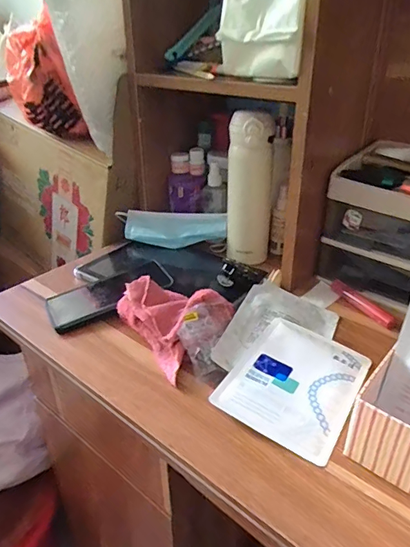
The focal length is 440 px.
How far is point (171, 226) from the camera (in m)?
0.701
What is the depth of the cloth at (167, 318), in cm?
51.6
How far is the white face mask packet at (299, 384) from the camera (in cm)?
44.9
